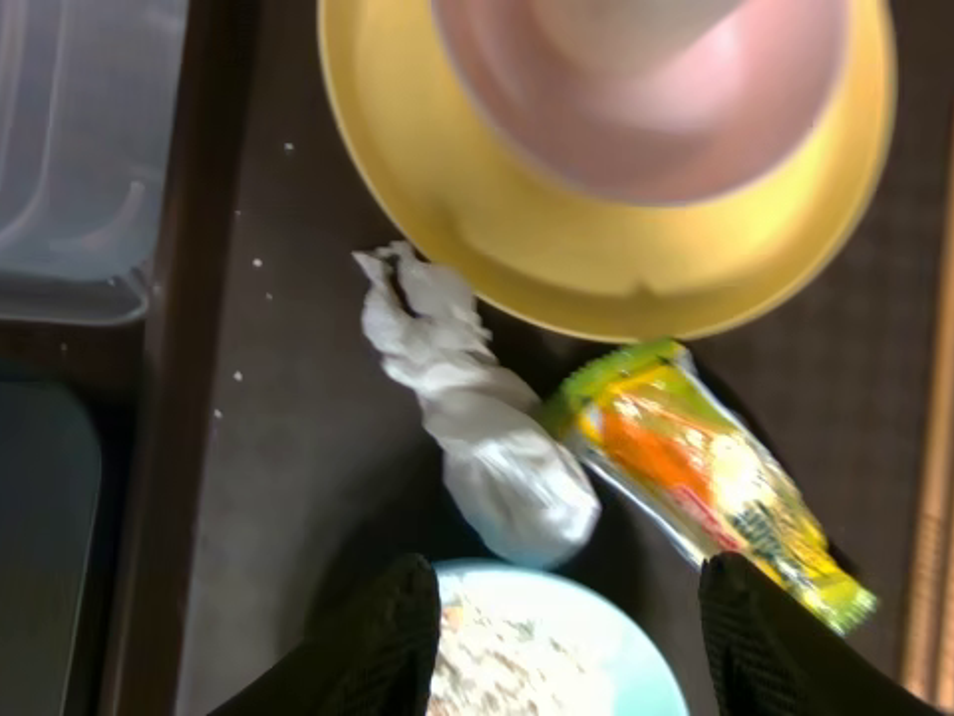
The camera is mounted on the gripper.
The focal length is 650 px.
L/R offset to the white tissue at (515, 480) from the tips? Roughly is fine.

left: 12 millimeters

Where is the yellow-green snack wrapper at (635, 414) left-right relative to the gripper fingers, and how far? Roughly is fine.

right: 23 millimeters

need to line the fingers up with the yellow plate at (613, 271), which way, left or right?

right

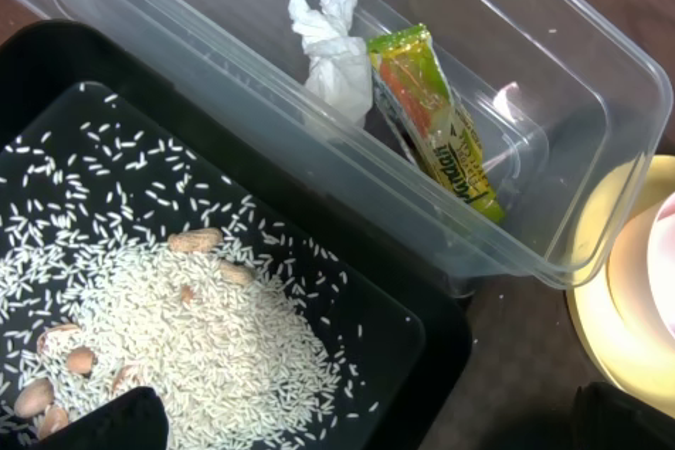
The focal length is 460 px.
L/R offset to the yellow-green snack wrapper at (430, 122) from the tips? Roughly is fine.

right: 39 millimeters

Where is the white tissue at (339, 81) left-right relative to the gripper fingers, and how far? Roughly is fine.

left: 14 millimeters

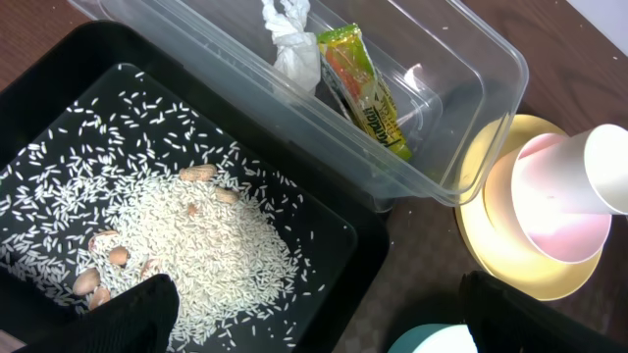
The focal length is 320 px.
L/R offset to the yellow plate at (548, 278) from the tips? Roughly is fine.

right: 231 millimeters

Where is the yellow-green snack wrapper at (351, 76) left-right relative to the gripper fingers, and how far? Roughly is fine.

right: 31 millimeters

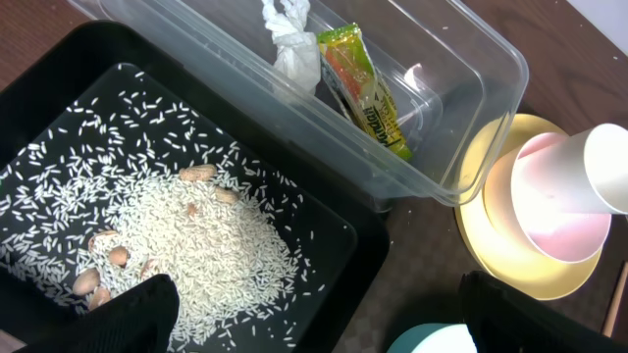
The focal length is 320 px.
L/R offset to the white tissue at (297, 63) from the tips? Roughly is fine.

left: 14 millimeters

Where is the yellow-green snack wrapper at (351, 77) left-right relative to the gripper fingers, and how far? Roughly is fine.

right: 31 millimeters

